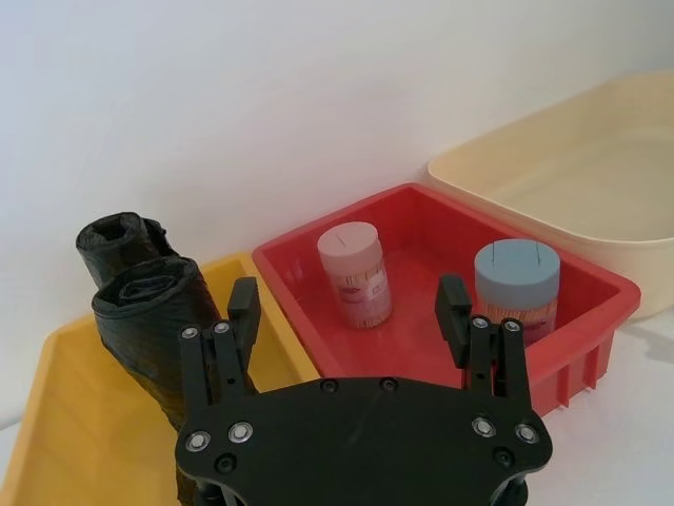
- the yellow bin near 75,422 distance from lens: 12.4 in
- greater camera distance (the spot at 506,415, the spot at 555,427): The spot at 555,427
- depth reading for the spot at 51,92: 11.3 in
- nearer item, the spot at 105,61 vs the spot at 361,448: The spot at 361,448
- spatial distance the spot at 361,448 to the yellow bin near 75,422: 12.2 in
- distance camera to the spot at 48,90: 11.3 in
